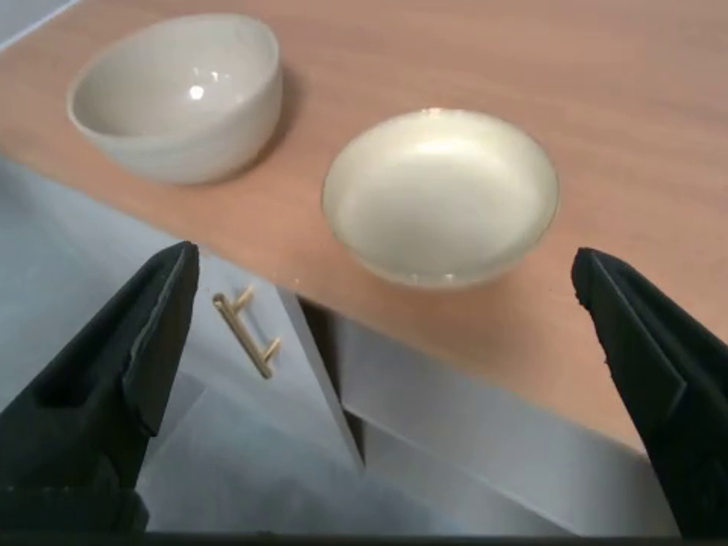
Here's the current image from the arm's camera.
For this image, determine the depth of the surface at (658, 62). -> 15.4 inches
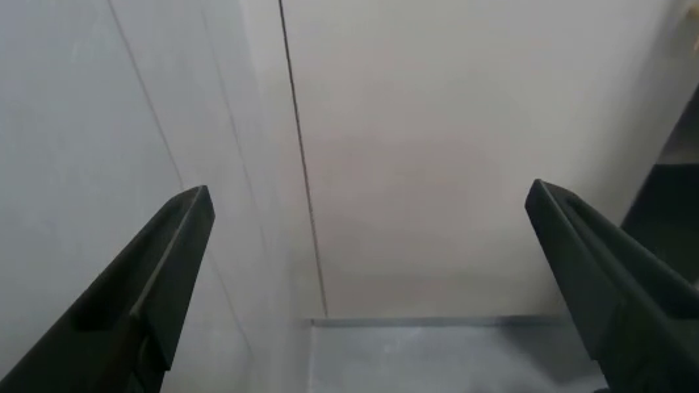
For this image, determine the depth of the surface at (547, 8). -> 14.2 inches
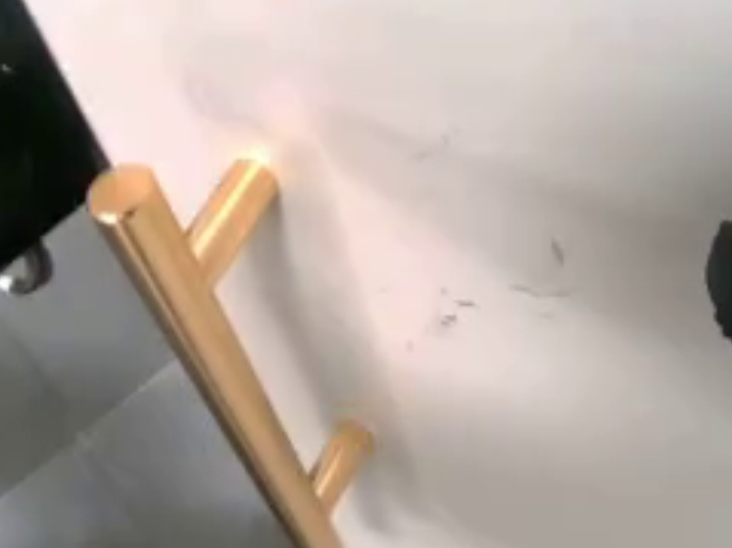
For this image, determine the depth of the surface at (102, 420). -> 36.2 inches
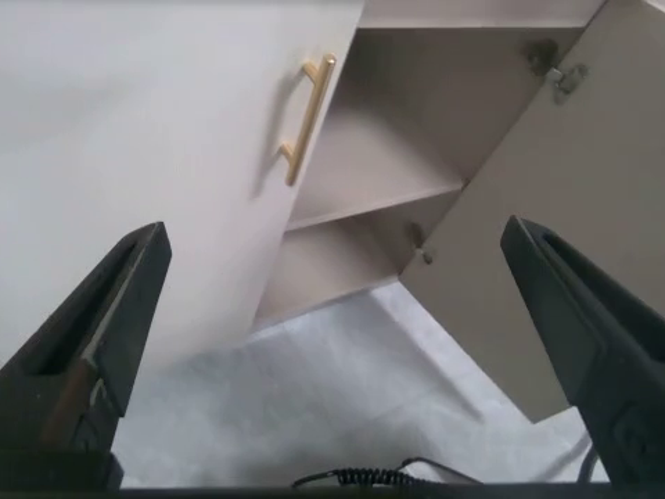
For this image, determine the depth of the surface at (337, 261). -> 36.6 inches
